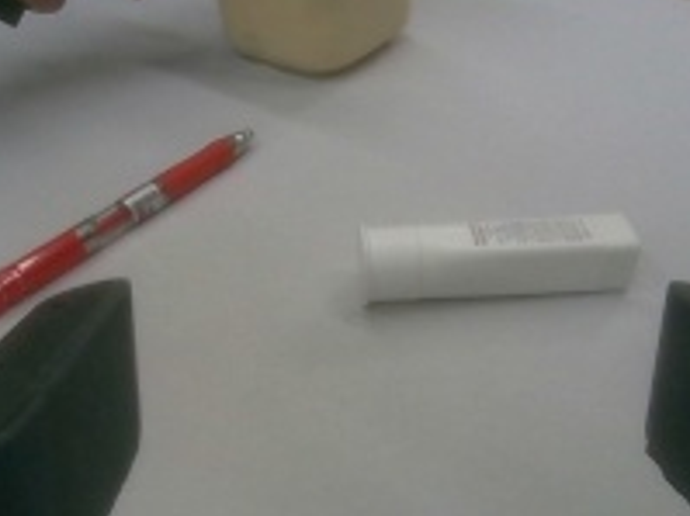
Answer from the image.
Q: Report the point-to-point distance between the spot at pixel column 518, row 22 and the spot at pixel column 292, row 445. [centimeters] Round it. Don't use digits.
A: Thirty-one centimetres.
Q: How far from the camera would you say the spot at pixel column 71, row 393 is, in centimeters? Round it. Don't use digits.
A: Seven centimetres.
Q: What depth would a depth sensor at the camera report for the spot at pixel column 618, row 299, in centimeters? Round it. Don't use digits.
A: Twenty-five centimetres.
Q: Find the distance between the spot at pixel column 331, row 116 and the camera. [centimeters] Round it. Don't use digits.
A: Thirty-six centimetres.
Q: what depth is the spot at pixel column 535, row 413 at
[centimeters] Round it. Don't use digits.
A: Twenty-one centimetres.
